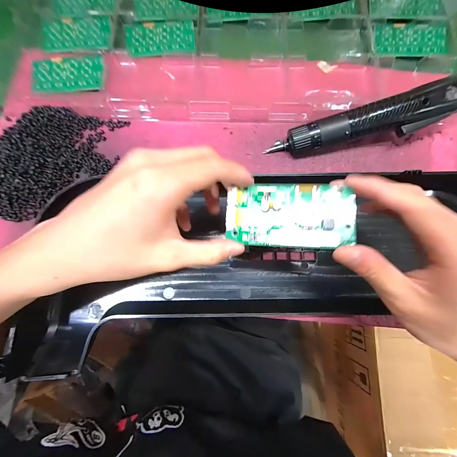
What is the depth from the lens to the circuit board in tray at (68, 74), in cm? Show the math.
Opposite edges: (31, 77), (104, 72)
Physical size across the view ≈ 9.4 cm
Size in pixels = √((104 − 31)² + (77 − 72)²) = 73 px
Focal length ≈ 220 px
Depth = focal length × physical size ÷ size in pixels = 220 × 9.4 ÷ 73 = 28.3 cm
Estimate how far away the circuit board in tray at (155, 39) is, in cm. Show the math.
Opposite edges: (124, 40), (195, 36)
Physical size across the view ≈ 9.6 cm
Size in pixels = √((195 − 124)² + (40 − 36)²) = 71 px
Depth = focal length × physical size ÷ size in pixels = 220 × 9.6 ÷ 71 = 29.7 cm
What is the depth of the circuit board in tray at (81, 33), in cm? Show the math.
Opposite edges: (42, 35), (111, 33)
Physical size across the view ≈ 9.5 cm
Size in pixels = √((111 − 42)² + (35 − 33)²) = 69 px
Depth = focal length × physical size ÷ size in pixels = 220 × 9.5 ÷ 69 = 30.3 cm
